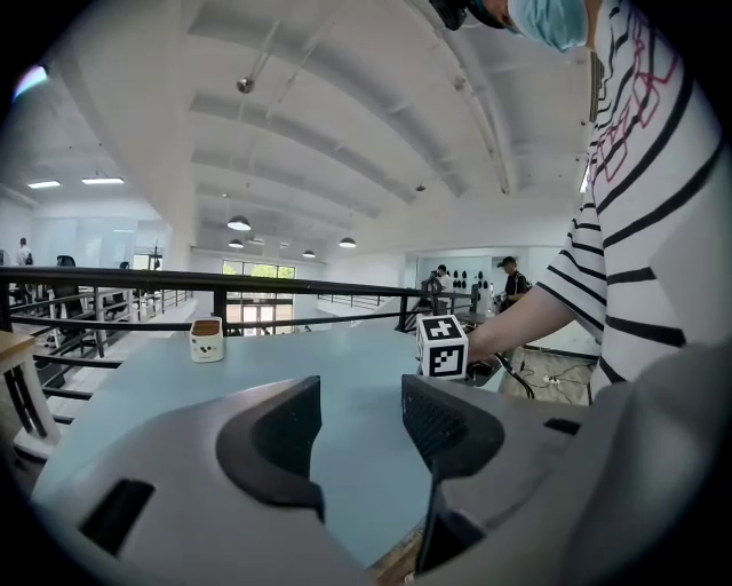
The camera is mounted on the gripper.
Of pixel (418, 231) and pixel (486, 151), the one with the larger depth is pixel (418, 231).
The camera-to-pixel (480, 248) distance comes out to 4.03 m.
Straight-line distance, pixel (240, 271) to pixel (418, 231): 6.41 m.
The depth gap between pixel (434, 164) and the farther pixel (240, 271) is 2.76 m.
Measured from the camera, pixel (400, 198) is 4.56 m away.
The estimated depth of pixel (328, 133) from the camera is 2.51 m.
